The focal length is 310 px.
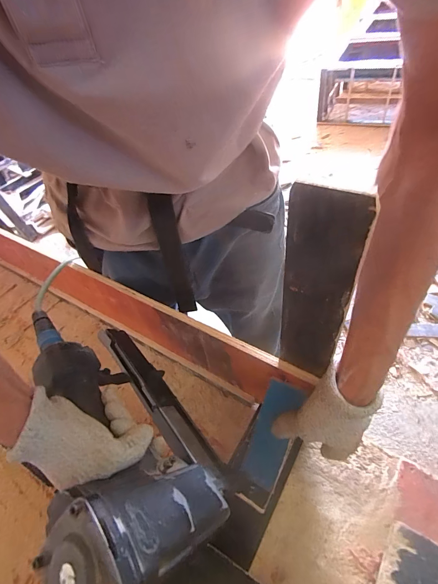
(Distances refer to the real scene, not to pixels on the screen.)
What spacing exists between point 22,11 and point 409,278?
30.5cm

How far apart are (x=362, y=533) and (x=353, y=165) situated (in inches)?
97.91

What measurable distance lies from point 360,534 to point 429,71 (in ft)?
1.647

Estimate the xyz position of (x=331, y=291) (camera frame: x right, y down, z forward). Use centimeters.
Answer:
(9.9, 0.0, 27.0)

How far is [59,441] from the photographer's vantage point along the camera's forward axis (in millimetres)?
259

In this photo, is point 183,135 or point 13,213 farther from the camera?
point 13,213

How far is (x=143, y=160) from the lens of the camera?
0.242 m

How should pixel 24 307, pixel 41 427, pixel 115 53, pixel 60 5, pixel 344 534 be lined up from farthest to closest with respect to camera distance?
pixel 24 307
pixel 344 534
pixel 41 427
pixel 115 53
pixel 60 5

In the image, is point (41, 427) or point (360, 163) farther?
point (360, 163)

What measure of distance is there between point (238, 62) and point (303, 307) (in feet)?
0.676

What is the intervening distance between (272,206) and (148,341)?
33.7 centimetres

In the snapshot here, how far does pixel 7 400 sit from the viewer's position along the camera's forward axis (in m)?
0.268

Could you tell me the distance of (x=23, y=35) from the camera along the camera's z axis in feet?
0.492

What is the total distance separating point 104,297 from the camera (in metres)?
0.595

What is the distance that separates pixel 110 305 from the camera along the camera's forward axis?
597mm

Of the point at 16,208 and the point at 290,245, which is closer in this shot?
the point at 290,245

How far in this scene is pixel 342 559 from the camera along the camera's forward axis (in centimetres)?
38.0

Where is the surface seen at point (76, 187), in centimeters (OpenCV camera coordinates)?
(-17.4, -12.8, 37.5)

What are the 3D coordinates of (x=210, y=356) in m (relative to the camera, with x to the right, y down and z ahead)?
(-0.014, 0.102, 0.486)

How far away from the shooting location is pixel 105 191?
36.9 cm

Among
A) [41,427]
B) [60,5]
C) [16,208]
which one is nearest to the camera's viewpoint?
[60,5]

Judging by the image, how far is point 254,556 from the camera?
0.381 meters

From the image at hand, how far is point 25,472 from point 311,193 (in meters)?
0.571
